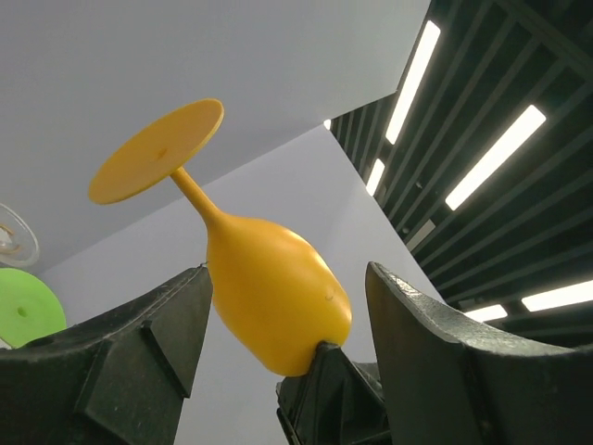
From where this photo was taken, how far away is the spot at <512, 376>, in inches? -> 1.9 in.
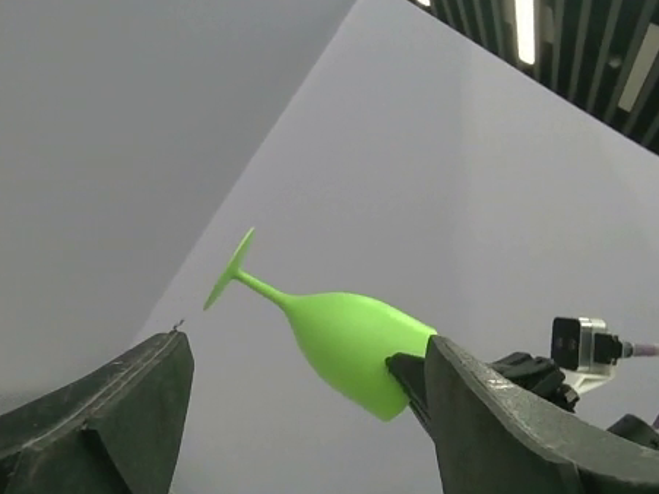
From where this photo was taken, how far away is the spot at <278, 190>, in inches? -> 41.0 in.
